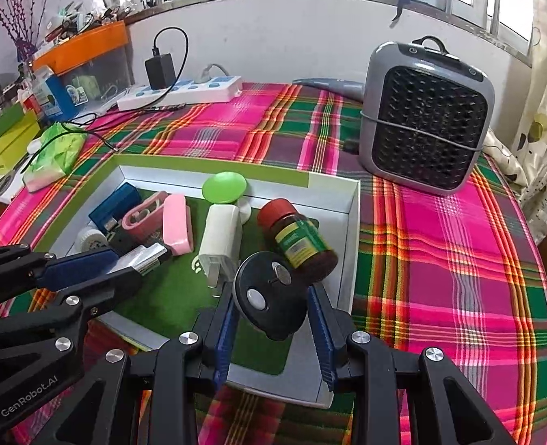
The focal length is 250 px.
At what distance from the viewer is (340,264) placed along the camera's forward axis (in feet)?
0.535

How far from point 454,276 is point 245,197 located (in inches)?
7.20

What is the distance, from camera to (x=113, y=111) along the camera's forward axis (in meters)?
0.424

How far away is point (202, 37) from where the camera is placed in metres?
0.472

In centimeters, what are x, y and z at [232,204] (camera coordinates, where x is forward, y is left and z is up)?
(17.0, 2.8, 1.3)

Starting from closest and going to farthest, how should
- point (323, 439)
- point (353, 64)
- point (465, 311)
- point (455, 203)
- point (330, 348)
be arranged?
point (330, 348) → point (323, 439) → point (465, 311) → point (455, 203) → point (353, 64)

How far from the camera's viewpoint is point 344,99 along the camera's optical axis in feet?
1.216

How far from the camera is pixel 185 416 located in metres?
0.046

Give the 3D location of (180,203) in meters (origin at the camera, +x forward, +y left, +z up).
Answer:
(0.175, 0.068, 0.014)

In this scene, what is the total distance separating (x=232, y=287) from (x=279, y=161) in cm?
17.4

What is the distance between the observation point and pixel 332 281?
156 mm

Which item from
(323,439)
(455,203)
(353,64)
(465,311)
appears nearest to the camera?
(323,439)

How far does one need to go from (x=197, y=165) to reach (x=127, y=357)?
0.165 meters

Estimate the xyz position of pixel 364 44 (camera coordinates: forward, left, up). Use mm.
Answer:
(419, -200, 389)

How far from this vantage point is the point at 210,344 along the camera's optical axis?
0.075 m

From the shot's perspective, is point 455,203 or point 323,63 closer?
point 455,203

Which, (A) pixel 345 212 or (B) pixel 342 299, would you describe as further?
(A) pixel 345 212

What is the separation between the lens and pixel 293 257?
13.7 centimetres

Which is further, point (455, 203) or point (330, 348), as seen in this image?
point (455, 203)

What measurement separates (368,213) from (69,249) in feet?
0.904

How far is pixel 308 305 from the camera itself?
0.112 m

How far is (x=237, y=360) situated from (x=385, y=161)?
0.195 metres

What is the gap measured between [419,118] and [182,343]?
0.214 metres
